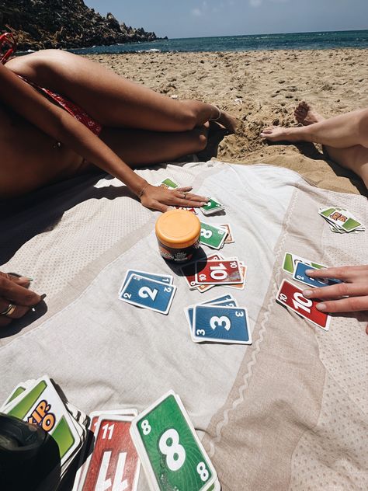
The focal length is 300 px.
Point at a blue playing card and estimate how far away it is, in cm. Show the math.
Position in the image: (147, 294)
Endpoints: (123, 288), (171, 299)
Span in pixels = sqrt((171 - 123)^2 + (299 - 288)^2) = 49 px
Actual span: about 7.8 cm
Distance = focal length * actual span / span in pixels = 300 * 7.8 / 49 = 47.8 cm
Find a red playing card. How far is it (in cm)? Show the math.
Position in the image: (302, 304)
Endpoints: (279, 287), (328, 325)
Span in pixels = sqrt((328 - 279)^2 + (325 - 287)^2) = 62 px
Actual span: about 9.4 cm
Distance = focal length * actual span / span in pixels = 300 * 9.4 / 62 = 45.5 cm
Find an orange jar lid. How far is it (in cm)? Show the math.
Position in the image: (178, 228)
Endpoints: (156, 228), (199, 228)
Span in pixels = 199 - 156 = 43 px
Actual span: about 6.8 cm
Distance = focal length * actual span / span in pixels = 300 * 6.8 / 43 = 47.4 cm
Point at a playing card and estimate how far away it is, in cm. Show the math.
Position in the image: (47, 416)
Endpoints: (25, 390), (77, 448)
Span in pixels = sqrt((77 - 25)^2 + (448 - 390)^2) = 78 px
Actual span: about 8.9 cm
Distance = focal length * actual span / span in pixels = 300 * 8.9 / 78 = 34.2 cm
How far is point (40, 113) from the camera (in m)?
0.57
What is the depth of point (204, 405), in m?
0.37
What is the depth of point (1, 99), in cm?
54.5
